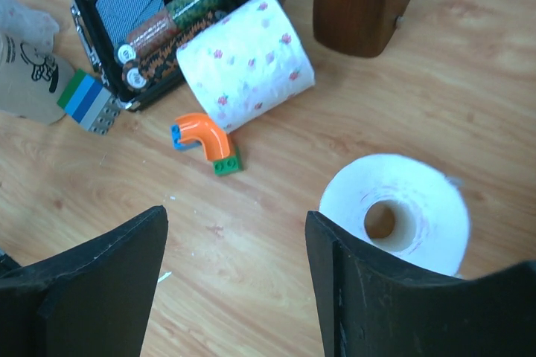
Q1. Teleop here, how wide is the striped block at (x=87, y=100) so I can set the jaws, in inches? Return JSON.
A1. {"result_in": 3.4}

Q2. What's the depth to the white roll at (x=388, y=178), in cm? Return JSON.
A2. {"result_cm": 24.7}

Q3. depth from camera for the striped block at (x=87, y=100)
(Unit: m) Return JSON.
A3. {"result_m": 0.451}

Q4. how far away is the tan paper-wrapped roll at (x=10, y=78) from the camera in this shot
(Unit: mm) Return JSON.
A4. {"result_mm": 403}

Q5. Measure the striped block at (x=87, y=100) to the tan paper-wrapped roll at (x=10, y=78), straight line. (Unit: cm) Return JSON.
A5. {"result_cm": 9.0}

